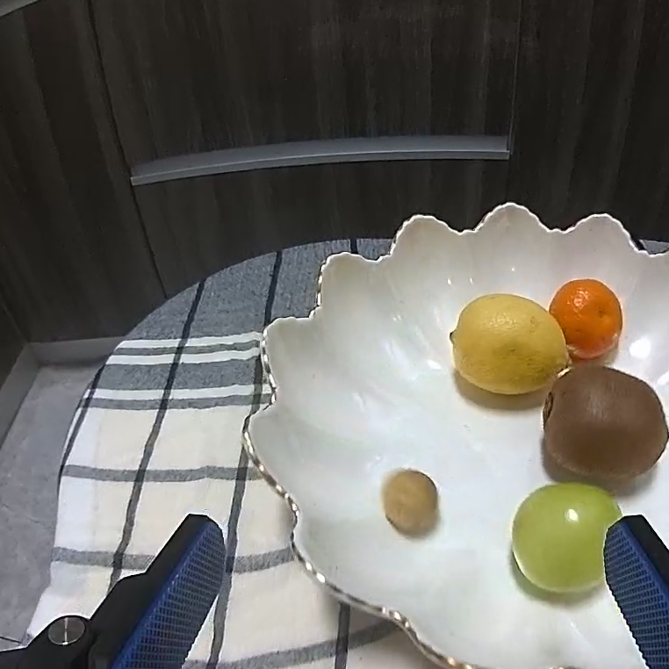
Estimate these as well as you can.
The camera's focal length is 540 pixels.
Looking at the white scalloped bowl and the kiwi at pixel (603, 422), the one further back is the white scalloped bowl.
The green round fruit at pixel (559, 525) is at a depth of 20.2 cm.
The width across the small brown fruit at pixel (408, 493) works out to 2.5 cm.
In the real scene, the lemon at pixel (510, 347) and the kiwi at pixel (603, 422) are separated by 6.4 cm, point to point.
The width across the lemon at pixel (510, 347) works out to 6.0 cm.
